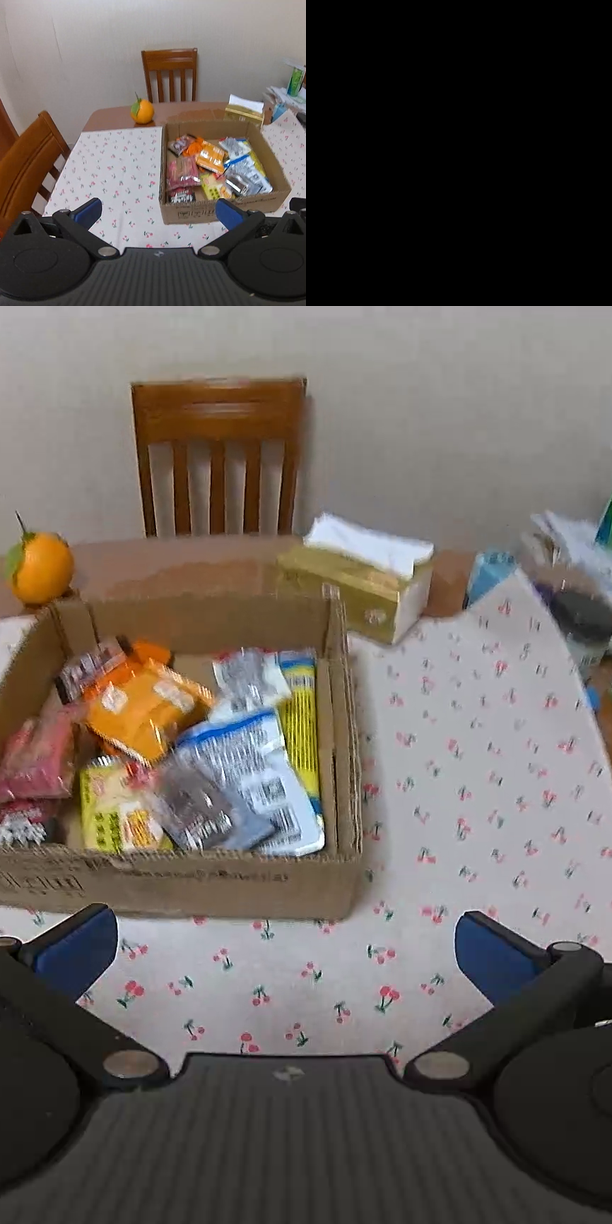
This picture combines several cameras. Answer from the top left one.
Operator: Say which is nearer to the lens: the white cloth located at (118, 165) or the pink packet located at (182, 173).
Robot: pink packet
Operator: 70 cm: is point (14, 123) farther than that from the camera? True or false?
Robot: true
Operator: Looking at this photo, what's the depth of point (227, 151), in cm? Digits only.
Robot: 41.5
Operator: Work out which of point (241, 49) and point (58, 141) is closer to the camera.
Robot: point (58, 141)
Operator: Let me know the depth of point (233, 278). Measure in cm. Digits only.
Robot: 4.2
